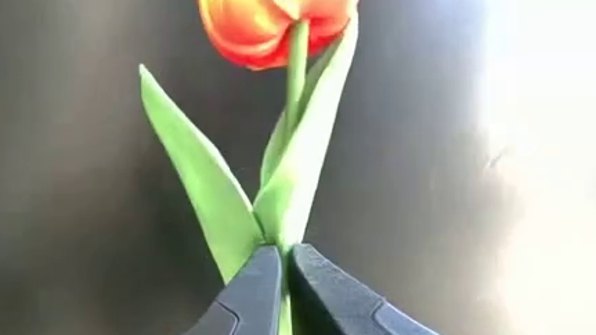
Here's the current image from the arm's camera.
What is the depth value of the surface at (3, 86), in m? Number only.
0.130
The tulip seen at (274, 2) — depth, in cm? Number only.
11.1
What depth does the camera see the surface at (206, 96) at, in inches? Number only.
6.1
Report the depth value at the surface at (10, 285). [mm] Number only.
124
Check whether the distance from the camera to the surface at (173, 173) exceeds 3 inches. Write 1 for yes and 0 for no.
1
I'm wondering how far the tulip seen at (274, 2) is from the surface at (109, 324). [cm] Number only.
10.6
